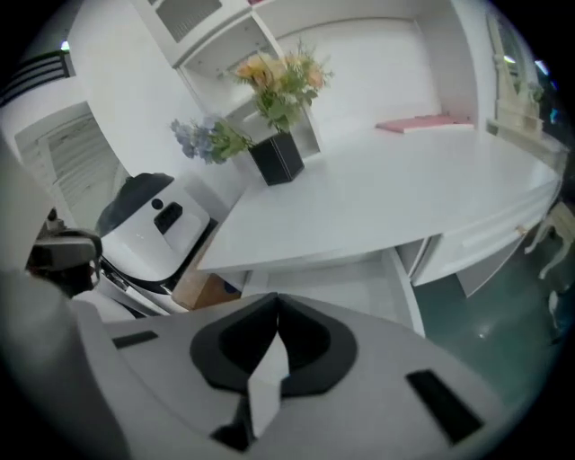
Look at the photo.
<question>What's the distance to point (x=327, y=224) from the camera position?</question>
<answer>7.3 in</answer>
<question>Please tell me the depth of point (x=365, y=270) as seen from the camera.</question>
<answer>11.5 in</answer>
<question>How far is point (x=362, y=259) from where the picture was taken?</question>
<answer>11.9 in</answer>
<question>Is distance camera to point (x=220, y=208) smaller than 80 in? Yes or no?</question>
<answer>yes</answer>
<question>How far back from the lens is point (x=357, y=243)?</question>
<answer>5.7 in</answer>
